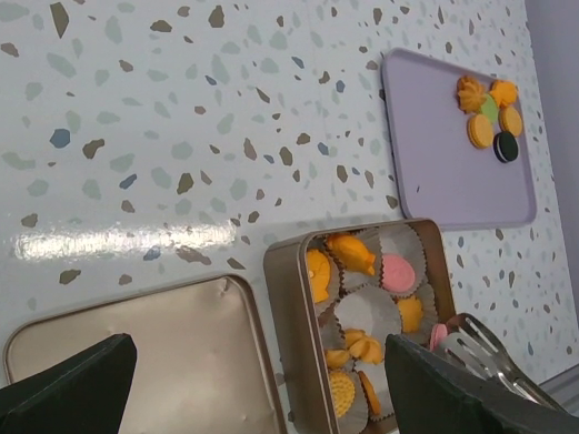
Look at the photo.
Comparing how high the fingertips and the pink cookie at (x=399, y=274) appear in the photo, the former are lower.
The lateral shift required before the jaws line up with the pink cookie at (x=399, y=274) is 13.3 centimeters to the right.
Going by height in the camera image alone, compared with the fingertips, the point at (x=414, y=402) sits lower.
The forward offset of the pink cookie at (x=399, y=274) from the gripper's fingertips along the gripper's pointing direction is 21.7 centimeters.
